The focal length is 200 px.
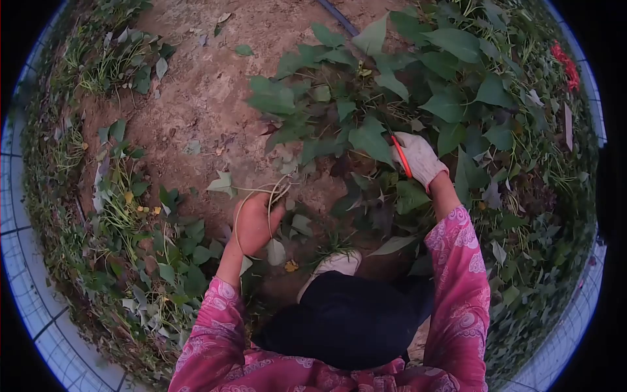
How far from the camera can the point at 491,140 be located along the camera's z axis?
206 mm

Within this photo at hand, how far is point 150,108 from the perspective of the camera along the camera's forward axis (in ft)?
1.387

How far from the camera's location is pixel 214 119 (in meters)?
0.474

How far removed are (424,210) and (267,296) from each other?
481 mm

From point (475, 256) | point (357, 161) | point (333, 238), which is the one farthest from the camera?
point (333, 238)

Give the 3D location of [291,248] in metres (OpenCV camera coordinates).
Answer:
(-0.039, 0.144, 0.529)

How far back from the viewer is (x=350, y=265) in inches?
20.14

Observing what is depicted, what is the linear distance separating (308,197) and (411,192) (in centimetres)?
27.6

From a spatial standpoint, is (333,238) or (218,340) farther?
(333,238)

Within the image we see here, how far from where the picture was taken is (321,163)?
500mm

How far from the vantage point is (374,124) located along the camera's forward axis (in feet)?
1.060

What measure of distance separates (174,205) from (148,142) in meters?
0.223

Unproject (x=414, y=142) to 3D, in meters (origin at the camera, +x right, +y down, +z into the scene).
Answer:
(0.196, -0.095, 0.318)

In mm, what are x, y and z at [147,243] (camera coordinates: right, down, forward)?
(-476, 148, 450)

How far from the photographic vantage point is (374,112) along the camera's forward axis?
0.393 m

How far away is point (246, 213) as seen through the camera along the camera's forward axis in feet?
0.980

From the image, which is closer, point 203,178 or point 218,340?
point 218,340

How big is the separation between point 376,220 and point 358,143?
14.7 centimetres

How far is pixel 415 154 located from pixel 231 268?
36.2 cm

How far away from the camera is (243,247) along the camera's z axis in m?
0.294

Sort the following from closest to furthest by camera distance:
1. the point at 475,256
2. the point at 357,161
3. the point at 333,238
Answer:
1. the point at 475,256
2. the point at 357,161
3. the point at 333,238

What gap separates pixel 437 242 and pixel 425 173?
117 mm
